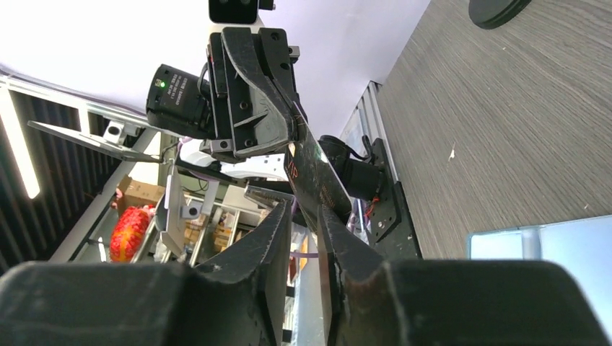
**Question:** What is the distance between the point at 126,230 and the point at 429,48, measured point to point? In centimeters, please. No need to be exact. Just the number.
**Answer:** 348

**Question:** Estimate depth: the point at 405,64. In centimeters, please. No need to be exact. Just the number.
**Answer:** 58

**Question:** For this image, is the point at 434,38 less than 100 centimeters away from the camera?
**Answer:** yes

